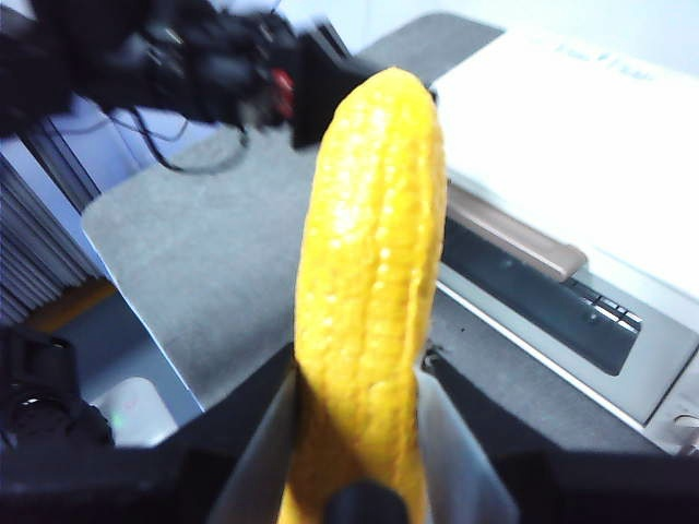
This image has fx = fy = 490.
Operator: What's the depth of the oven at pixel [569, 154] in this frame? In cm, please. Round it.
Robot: 37 centimeters.
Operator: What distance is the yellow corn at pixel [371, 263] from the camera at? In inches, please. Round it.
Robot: 4 inches.
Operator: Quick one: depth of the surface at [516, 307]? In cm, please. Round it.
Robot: 44 centimeters.
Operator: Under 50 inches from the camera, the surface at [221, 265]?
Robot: Yes.
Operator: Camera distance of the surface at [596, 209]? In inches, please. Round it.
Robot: 13 inches.
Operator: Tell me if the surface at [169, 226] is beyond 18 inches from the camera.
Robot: Yes.
